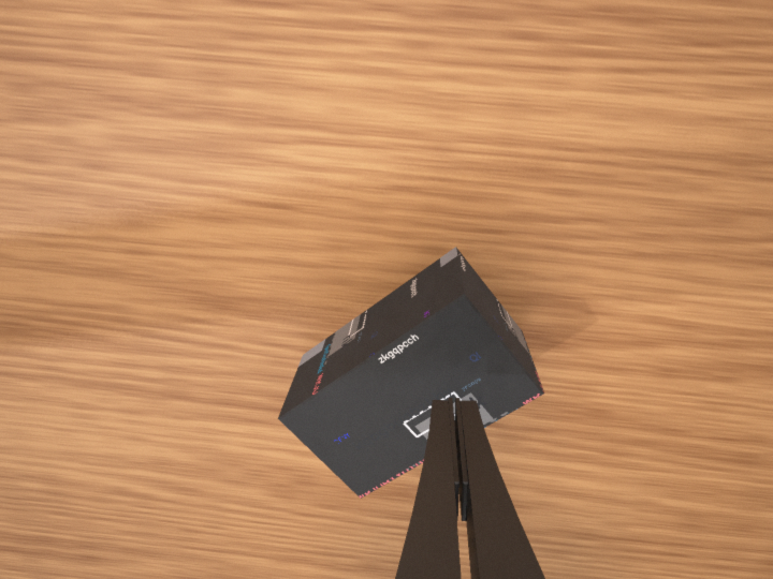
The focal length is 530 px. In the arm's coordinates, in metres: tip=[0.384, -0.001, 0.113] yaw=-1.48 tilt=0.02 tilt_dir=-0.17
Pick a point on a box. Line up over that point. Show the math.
Box: pixel (405, 368)
Spot straight below the gripper: (449, 365)
Gap right in the image ≈ -0.017 m
Gap up in the image ≈ -0.001 m
Image right, in the arm's axes = (cos(yaw), sin(yaw)) = (cos(-1.48), sin(-1.48)) = (0.091, -0.996)
Image up, in the arm's axes = (-sin(yaw), cos(yaw)) = (0.996, 0.091)
Move = gap right × image right + gap up × image up = -0.017 × (0.091, -0.996) + (-0.001) × (0.996, 0.091) = (-0.003, 0.017) m
Target = tip + move = (0.384, -0.001) + (-0.003, 0.017) = (0.381, 0.016) m
Distance to move = √((-0.003)² + 0.017²) = 0.017 m
Lined up to begin with (within 0.02 m)? 0.017 < 0.02, so yes
